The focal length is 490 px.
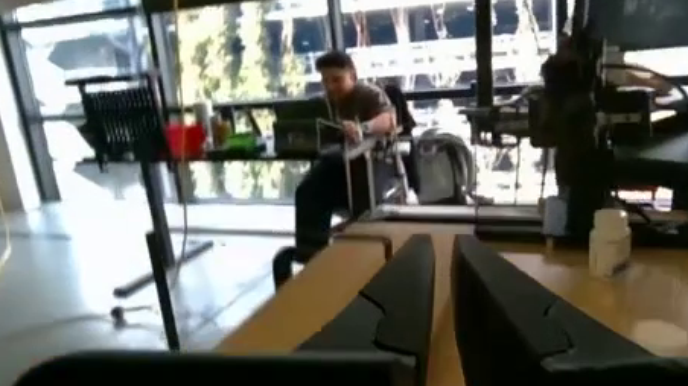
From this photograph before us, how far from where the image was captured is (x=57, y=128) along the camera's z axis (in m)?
3.67

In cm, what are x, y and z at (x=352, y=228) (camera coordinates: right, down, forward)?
(1.6, 5.7, 79.8)

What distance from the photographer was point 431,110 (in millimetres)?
2923

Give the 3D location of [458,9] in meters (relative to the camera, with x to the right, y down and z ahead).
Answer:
(0.656, -1.046, 2.710)

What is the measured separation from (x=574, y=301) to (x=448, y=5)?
99.02 inches

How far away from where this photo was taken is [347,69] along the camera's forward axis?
2.10 meters

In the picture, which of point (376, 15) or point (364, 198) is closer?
point (364, 198)

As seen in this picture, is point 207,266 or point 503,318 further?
point 207,266

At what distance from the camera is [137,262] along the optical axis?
106.40 inches

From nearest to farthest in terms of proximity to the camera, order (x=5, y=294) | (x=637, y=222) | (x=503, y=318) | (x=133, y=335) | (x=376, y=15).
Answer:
(x=503, y=318) → (x=637, y=222) → (x=133, y=335) → (x=5, y=294) → (x=376, y=15)

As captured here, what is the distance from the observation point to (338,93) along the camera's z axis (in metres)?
2.12

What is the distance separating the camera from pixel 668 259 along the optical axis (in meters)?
0.61

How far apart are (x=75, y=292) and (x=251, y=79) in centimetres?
158.5

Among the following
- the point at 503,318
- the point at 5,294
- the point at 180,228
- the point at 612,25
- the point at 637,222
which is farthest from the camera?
the point at 180,228

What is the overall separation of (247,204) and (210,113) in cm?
131.8

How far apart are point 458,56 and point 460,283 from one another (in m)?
2.88

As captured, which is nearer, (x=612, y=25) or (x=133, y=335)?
(x=612, y=25)

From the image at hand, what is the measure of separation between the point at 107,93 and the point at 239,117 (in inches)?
26.48

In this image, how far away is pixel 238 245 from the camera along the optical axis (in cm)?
283.9

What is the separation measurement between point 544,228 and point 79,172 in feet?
11.95

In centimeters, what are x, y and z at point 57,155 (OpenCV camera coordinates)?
(-204.3, -27.3, 374.4)

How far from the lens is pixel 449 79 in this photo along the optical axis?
282.8 cm

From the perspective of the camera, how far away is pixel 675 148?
2.680ft
